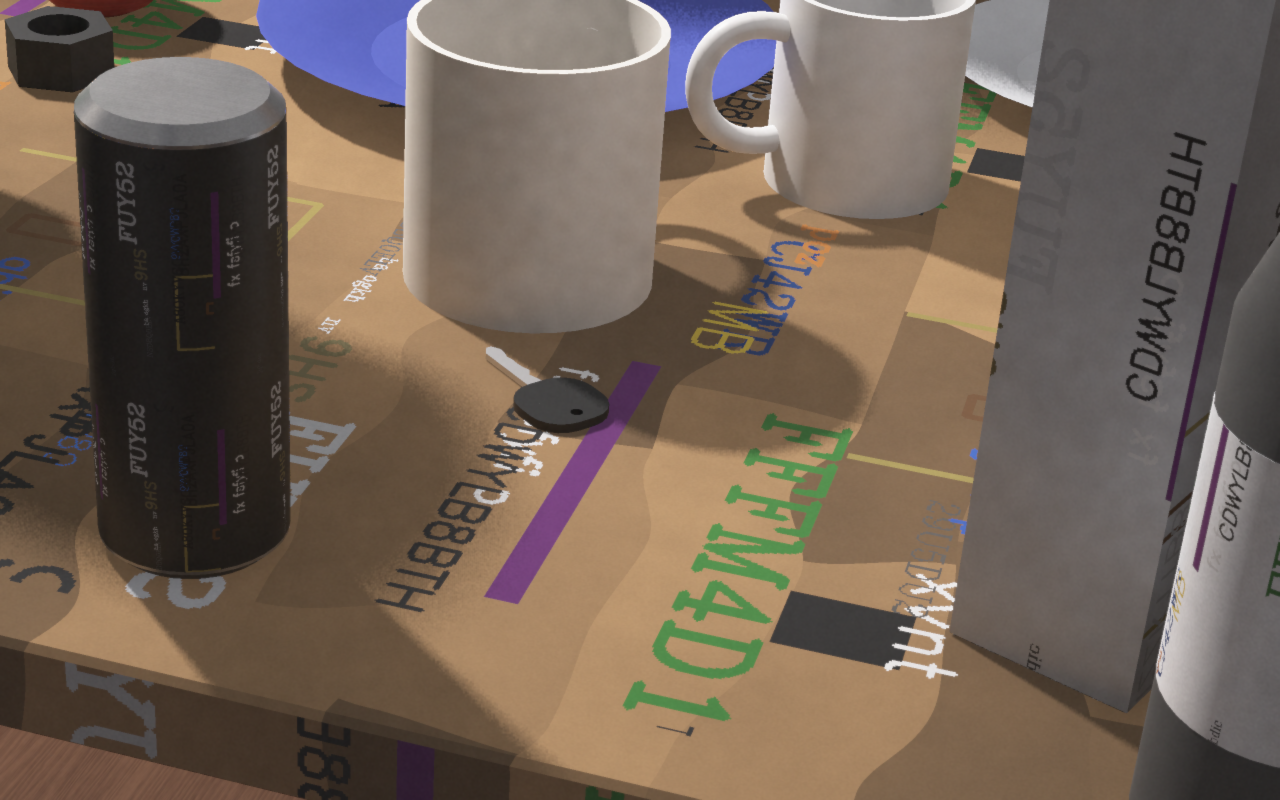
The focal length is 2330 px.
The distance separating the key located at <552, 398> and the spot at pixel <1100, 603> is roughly 20.2 cm.
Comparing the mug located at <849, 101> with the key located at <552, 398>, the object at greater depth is the mug.
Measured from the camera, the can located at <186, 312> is 59.2 cm away.
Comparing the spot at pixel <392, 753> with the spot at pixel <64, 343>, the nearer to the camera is the spot at pixel <392, 753>.
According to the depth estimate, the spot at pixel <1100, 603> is 60.2 cm from the camera.
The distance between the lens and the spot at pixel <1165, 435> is 57.2 cm.
